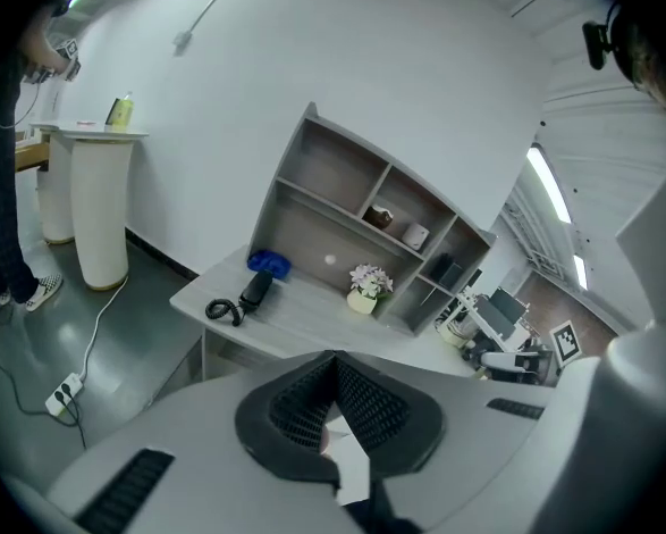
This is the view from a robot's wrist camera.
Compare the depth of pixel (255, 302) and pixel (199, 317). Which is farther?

pixel (255, 302)

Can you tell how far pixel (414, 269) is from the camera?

25.6 in

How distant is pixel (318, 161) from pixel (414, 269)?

22.4 in

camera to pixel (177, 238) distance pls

30.7 in

